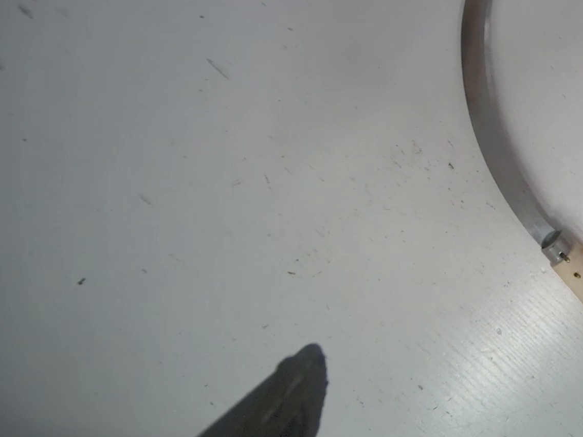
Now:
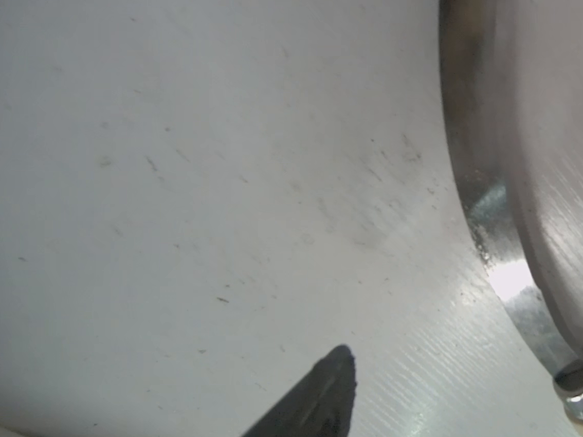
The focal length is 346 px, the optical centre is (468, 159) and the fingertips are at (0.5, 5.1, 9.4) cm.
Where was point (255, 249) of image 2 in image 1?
[319, 227]
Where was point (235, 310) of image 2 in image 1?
[299, 279]
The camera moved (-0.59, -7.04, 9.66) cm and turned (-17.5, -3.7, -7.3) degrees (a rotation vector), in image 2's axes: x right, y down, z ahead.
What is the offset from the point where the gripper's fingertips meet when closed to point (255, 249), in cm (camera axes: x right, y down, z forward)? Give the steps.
Same point in image 1: (319, 227)
Lens distortion: small
Corrected for the turn = (319, 227) rotated by (17.5, 3.7, 7.3) degrees = (345, 103)
Parallax in y = 103 − 249 = -146 px
Pixels from centre = 103 − 159 = -56 px
Depth = (focal length × move down − pixels from centre × move ahead) / parallax = (346 × (-7.04) − (-56) × 9.66) / (-146) = (-2435.84 − (-540.96)) / (-146) = -1894.88 / (-146) = 13.0 cm
Right of the camera ≈ -8.0 cm
Down from the camera ≈ 3.2 cm
Offset = (right, down, depth) − fingertips = (-8.0, 3.2, 13.0) − (0.5, 5.1, 9.4) = (-8.5, -1.9, 3.6) cm
Is that point where the fingertips would close? no
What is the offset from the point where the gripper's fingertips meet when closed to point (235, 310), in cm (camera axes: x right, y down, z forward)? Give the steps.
Same point in image 1: (299, 279)
Lens distortion: small
Corrected for the turn = (299, 279) rotated by (17.5, 3.7, 7.3) degrees = (327, 148)
Parallax in y = 148 − 310 = -162 px
Pixels from centre = 148 − 159 = -11 px
Depth = (focal length × move down − pixels from centre × move ahead) / parallax = (346 × (-7.04) − (-11) × 9.66) / (-162) = (-2435.84 − (-106.26)) / (-162) = -2329.58 / (-162) = 14.4 cm
Right of the camera ≈ -9.8 cm
Down from the camera ≈ 5.9 cm
Offset = (right, down, depth) − fingertips = (-9.8, 5.9, 14.4) − (0.5, 5.1, 9.4) = (-10.3, 0.8, 5.0) cm
Is that point where the fingertips would close? no
